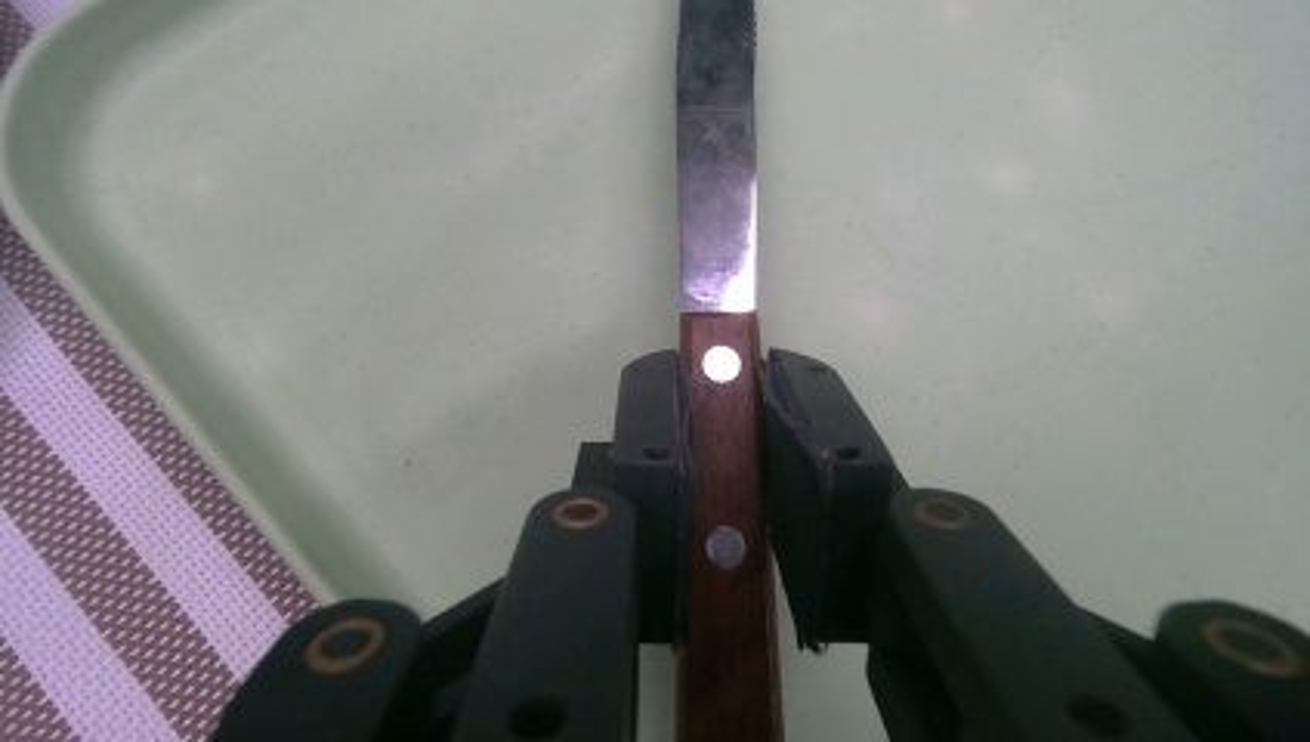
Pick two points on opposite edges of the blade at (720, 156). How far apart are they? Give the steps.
Actual span ≈ 1.2 cm
Endpoints: (678, 156), (755, 156)
Apparent span = 755 - 678 = 77 px
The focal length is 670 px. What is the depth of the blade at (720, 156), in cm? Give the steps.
Distance from the camera = focal length * actual span / apparent span = 670 * 1.2 / 77 = 10.4 cm
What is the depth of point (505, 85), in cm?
14.2
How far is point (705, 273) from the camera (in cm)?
9.9
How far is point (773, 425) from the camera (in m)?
0.088
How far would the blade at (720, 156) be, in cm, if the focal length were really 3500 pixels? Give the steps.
Distance from the camera = focal length * actual span / apparent span = 3500 * 1.2 / 77 = 54.5 cm
